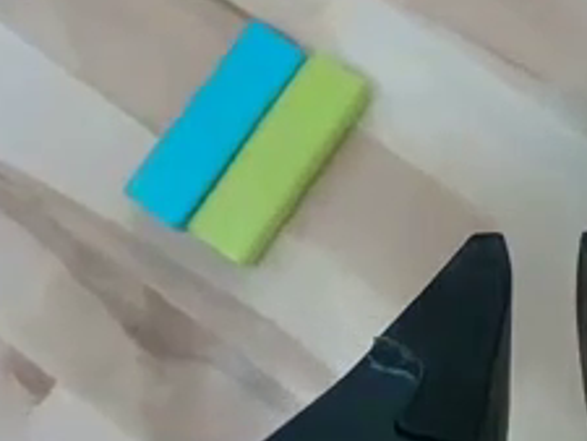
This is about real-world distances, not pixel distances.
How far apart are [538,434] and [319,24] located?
0.165m

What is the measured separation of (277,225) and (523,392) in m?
0.102

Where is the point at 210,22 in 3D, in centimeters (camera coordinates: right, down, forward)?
(-3.0, -7.5, 32.6)

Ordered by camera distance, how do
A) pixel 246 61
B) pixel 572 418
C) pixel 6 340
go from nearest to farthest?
pixel 572 418, pixel 246 61, pixel 6 340

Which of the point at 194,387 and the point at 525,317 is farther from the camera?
the point at 194,387

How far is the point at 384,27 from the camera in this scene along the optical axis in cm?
31.0

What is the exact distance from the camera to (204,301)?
316mm

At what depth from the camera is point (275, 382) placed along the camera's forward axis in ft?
1.010

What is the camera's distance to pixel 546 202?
29.0 centimetres

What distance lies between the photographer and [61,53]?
339mm

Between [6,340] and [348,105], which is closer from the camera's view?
[348,105]

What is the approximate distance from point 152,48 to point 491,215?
0.463 feet

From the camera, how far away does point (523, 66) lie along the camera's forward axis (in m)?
0.296

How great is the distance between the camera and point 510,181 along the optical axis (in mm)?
294

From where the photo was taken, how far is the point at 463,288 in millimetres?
87

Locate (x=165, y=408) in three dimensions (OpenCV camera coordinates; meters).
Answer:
(-0.041, 0.064, 0.316)

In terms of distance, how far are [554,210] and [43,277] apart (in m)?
0.184

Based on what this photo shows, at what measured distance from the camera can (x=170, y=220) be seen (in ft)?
1.006

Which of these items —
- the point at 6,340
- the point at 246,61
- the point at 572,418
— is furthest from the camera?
the point at 6,340

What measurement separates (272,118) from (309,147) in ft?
0.055

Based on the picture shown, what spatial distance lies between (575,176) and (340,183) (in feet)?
0.275

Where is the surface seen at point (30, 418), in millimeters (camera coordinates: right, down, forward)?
(-88, 67, 327)

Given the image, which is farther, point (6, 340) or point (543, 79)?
point (6, 340)
